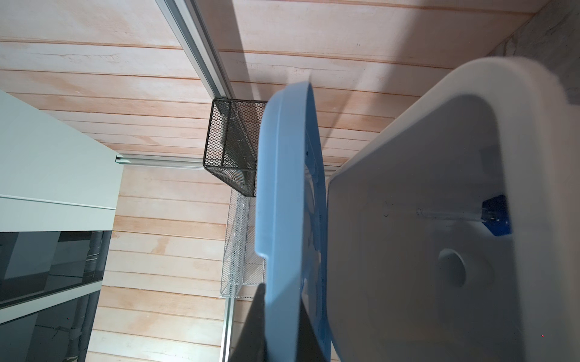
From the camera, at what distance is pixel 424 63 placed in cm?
28.7

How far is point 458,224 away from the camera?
0.29 meters

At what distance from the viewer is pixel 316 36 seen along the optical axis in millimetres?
268

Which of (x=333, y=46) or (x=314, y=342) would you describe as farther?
(x=333, y=46)

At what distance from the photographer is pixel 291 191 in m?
0.07

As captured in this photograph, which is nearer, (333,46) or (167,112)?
(333,46)

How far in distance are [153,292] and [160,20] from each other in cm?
80.4

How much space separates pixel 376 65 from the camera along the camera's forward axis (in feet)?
0.99

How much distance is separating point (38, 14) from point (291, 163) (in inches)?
17.58

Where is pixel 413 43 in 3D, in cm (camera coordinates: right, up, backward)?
(17.8, 16.2, -26.1)

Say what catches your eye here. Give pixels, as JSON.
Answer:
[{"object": "blue-based cylinder", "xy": [455, 216]}]

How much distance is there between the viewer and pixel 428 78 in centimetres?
31.1

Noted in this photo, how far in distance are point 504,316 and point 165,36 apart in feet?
1.76

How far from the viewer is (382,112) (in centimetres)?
40.8

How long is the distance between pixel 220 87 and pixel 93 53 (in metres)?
0.23

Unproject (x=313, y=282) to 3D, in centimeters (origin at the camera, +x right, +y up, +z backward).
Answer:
(2.9, -7.5, -15.3)

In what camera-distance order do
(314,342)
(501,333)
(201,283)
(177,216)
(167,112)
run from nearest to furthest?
(314,342) < (501,333) < (167,112) < (201,283) < (177,216)

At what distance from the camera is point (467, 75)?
0.09 metres
